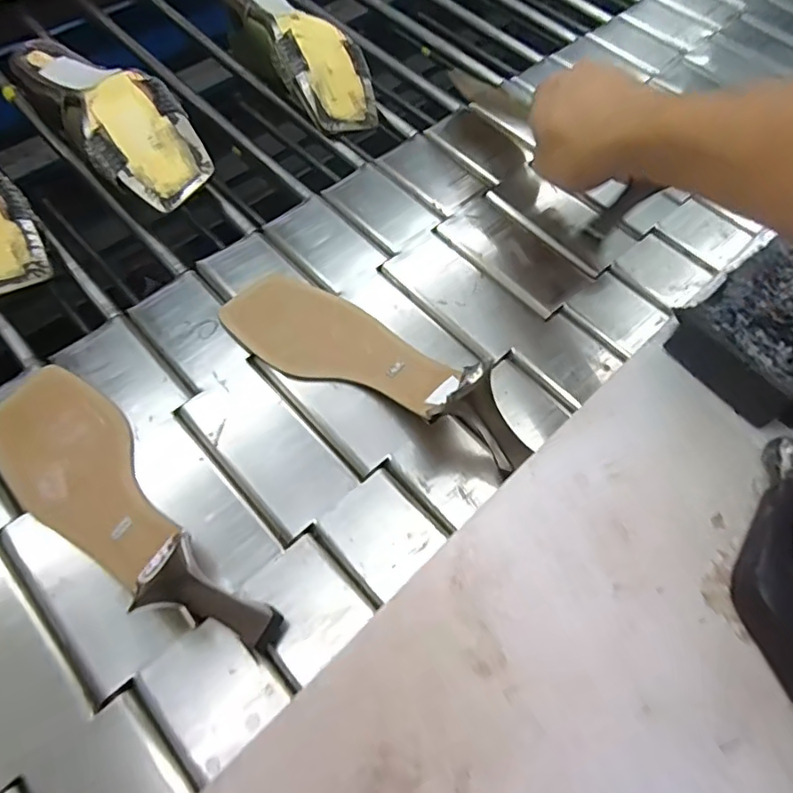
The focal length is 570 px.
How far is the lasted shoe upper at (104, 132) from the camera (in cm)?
48.5
